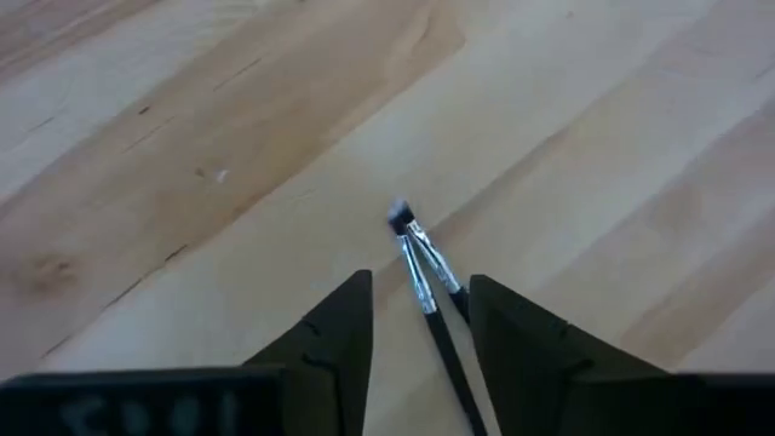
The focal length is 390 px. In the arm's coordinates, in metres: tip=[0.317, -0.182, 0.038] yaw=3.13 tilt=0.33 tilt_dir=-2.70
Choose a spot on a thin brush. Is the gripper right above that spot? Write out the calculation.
Thin brush: at (402, 216)
Where the gripper would land: (393, 257)
Gap right in the picture ≈ 0.003 m
Gap up in the picture ≈ 0.015 m
Picture right, in the arm's axes = (cos(yaw), sin(yaw)) = (cos(3.13), sin(3.13)) = (-1.000, 0.012)
Picture up, in the arm's axes = (-sin(yaw), cos(yaw)) = (-0.012, -1.000)
Move = gap right × picture right + gap up × picture up = 0.003 × (-1.000, 0.012) + 0.015 × (-0.012, -1.000) = (-0.003, -0.015) m
Target = tip + move = (0.317, -0.182) + (-0.003, -0.015) = (0.314, -0.197) m
Length of the move = √((-0.003)² + (-0.015)²) = 0.015 m
Lined up (within 0.02 m)? 0.015 < 0.02, so yes
